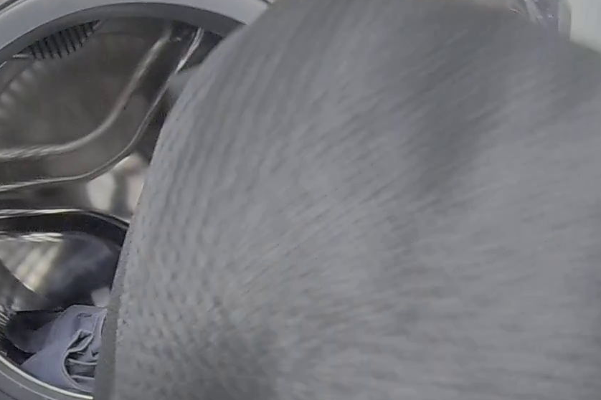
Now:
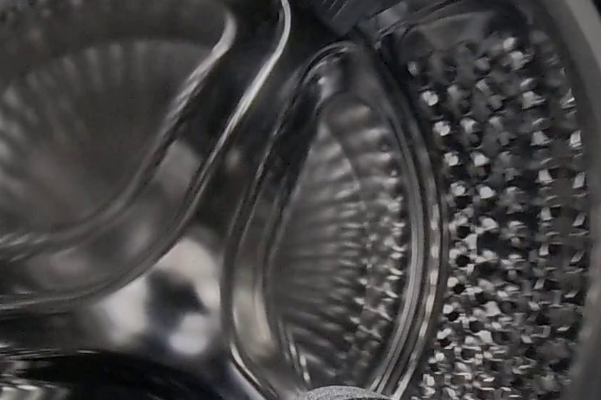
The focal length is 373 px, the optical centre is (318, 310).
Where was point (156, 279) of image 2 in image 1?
[116, 174]
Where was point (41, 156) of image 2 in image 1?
[56, 101]
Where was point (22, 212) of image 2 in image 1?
[44, 132]
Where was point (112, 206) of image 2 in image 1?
[96, 130]
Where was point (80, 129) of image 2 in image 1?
[79, 87]
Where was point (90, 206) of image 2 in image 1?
[83, 130]
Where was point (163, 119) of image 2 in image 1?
[126, 83]
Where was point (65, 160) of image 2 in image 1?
[70, 104]
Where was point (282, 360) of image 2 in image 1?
hidden
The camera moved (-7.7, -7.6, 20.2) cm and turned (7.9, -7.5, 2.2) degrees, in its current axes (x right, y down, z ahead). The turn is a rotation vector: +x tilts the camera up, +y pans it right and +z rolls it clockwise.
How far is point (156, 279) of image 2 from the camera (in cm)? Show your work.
Same point in image 1: (116, 174)
Lens distortion: too large to triangulate
Estimated depth ≈ 23.4 cm
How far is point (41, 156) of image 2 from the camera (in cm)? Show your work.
Same point in image 1: (56, 101)
Lens distortion: too large to triangulate
Estimated depth ≈ 19.4 cm
